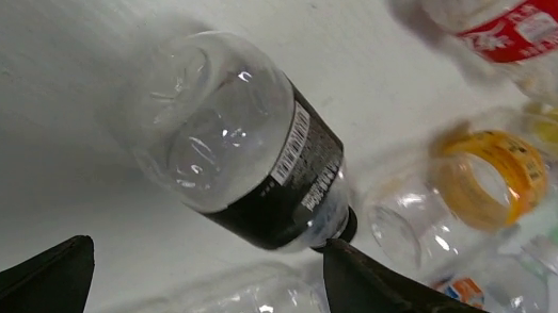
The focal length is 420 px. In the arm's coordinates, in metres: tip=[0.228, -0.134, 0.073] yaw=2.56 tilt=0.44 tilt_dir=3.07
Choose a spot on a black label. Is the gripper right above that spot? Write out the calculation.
Black label: pixel (270, 216)
Going straight down, the gripper lands at: (192, 219)
Gap right in the image ≈ 0.028 m
Gap up in the image ≈ 0.003 m
Image right, in the arm's axes = (cos(yaw), sin(yaw)) = (cos(2.56), sin(2.56)) = (-0.836, 0.549)
Image up, in the arm's axes = (-sin(yaw), cos(yaw)) = (-0.549, -0.836)
Move = gap right × image right + gap up × image up = 0.028 × (-0.836, 0.549) + 0.003 × (-0.549, -0.836) = (-0.025, 0.013) m
Target = tip + move = (0.228, -0.134) + (-0.025, 0.013) = (0.203, -0.121) m
Distance to move = √((-0.025)² + 0.013²) = 0.028 m
Lined up (within 0.02 m)? 0.028 ≥ 0.02, so no
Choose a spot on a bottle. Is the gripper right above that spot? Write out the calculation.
Bottle: pixel (221, 129)
Going straight down, the gripper lands at: (192, 219)
Gap right in the image ≈ 0.013 m
Gap up in the image ≈ 0.036 m
Image right, in the arm's axes = (cos(yaw), sin(yaw)) = (cos(2.56), sin(2.56)) = (-0.836, 0.549)
Image up, in the arm's axes = (-sin(yaw), cos(yaw)) = (-0.549, -0.836)
Move = gap right × image right + gap up × image up = 0.013 × (-0.836, 0.549) + 0.036 × (-0.549, -0.836) = (-0.031, -0.023) m
Target = tip + move = (0.228, -0.134) + (-0.031, -0.023) = (0.197, -0.157) m
Distance to move = √((-0.031)² + (-0.023)²) = 0.039 m
Lined up (within 0.02 m)? 0.039 ≥ 0.02, so no
